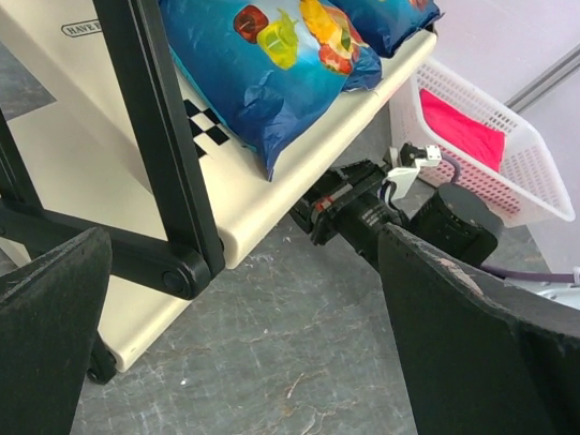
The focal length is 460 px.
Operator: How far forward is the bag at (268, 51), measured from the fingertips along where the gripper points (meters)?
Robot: 0.162 meters
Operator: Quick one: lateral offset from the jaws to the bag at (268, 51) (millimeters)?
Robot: right 15 millimeters
